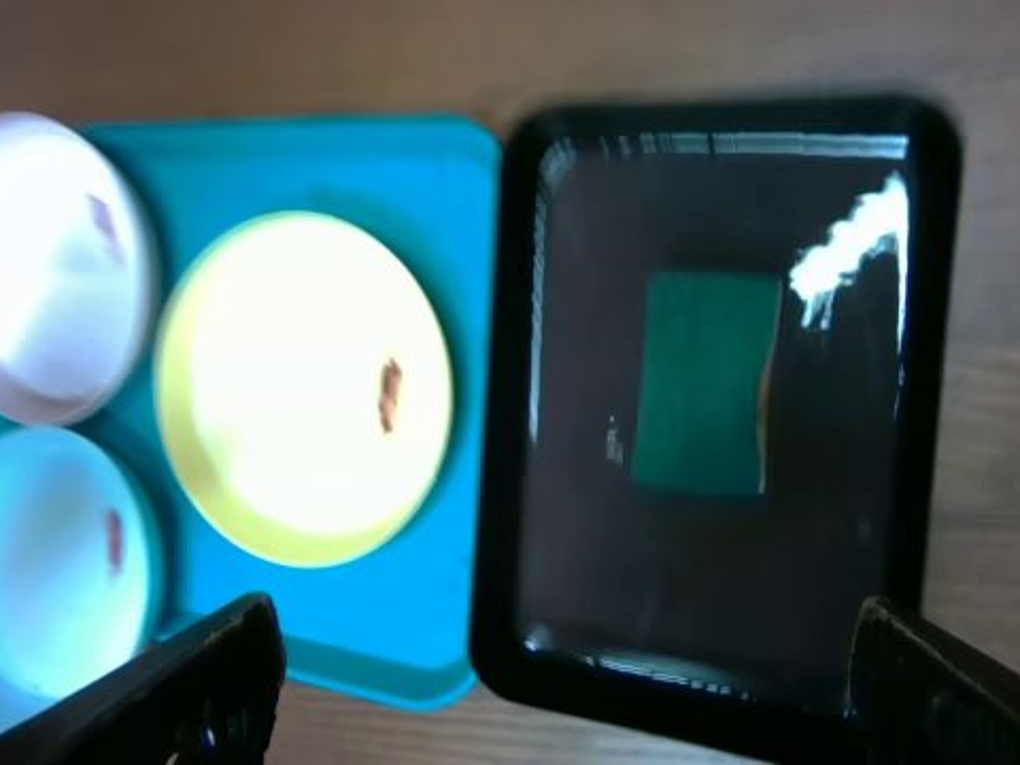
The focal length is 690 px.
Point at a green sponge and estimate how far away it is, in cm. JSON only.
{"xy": [712, 311], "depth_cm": 28.7}
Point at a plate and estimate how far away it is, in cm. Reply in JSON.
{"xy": [302, 364], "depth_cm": 37.8}
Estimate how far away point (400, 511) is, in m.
0.355
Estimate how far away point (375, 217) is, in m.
0.364
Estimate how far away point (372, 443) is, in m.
0.366
